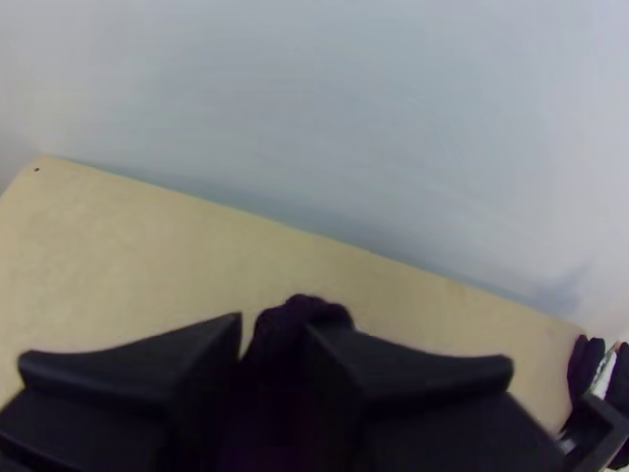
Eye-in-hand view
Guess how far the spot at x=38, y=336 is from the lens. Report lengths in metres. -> roughly 0.161 m
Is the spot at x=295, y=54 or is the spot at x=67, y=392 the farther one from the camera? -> the spot at x=295, y=54
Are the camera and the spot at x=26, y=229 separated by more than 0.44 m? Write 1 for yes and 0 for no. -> 0
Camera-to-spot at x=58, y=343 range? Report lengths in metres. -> roughly 0.167 m
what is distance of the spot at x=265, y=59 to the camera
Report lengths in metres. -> roughly 0.218 m
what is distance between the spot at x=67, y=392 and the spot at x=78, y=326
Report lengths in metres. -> roughly 0.223 m
